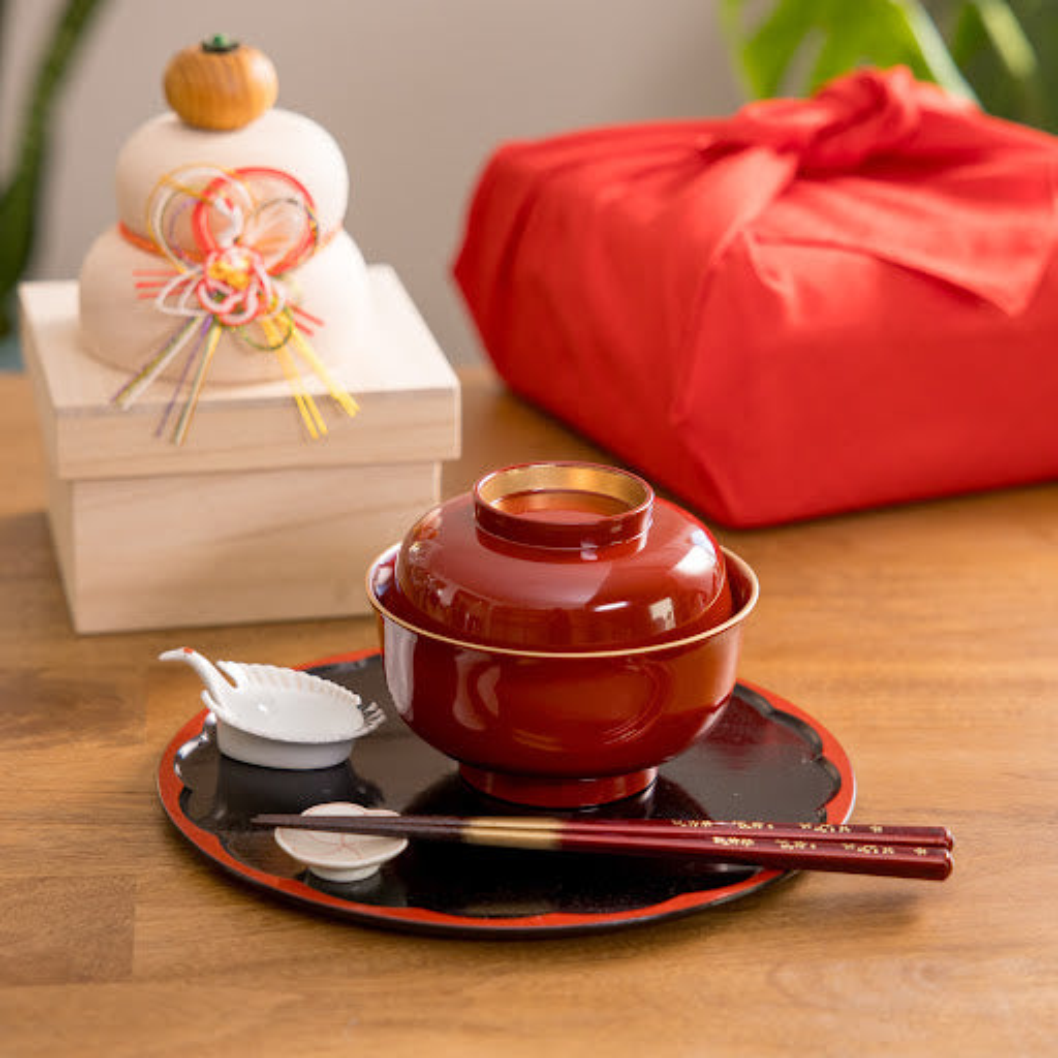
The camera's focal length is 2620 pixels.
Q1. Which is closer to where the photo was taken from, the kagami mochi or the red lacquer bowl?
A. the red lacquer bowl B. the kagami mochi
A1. A

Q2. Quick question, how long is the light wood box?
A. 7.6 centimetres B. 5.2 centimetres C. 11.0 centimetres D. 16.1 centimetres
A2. D

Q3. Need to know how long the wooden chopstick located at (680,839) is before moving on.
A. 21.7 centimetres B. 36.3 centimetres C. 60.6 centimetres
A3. A

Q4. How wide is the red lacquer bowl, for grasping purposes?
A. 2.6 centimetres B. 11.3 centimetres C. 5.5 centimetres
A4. B

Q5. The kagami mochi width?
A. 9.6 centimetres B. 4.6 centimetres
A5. A

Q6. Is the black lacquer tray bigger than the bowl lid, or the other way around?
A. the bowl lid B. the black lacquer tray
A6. B

